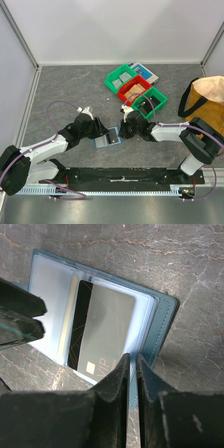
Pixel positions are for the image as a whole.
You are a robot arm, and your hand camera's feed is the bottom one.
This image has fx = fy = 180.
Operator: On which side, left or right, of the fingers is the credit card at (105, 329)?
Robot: left
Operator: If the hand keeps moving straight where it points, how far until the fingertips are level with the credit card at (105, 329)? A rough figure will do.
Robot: 1 in
